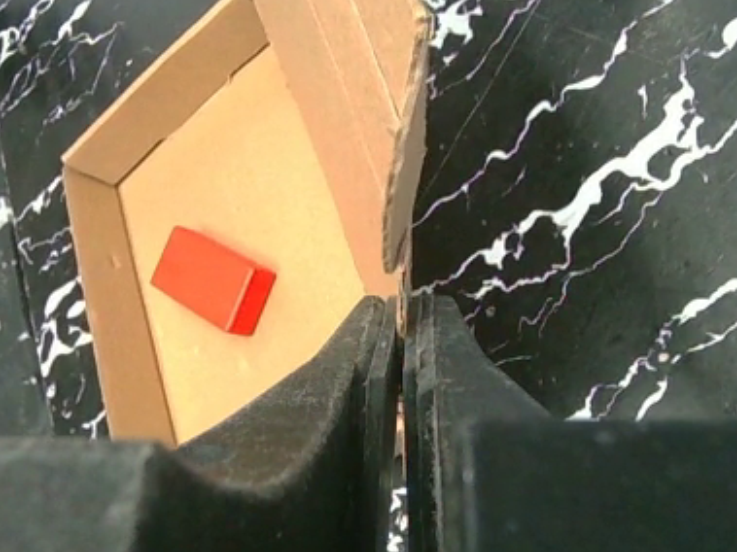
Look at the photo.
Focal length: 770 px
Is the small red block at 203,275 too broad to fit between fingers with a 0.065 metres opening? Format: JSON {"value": false}
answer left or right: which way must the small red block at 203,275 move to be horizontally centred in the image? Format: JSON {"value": "right"}
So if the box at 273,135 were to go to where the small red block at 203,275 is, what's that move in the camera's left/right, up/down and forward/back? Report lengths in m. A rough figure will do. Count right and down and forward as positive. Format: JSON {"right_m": -0.03, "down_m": 0.06, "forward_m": -0.02}
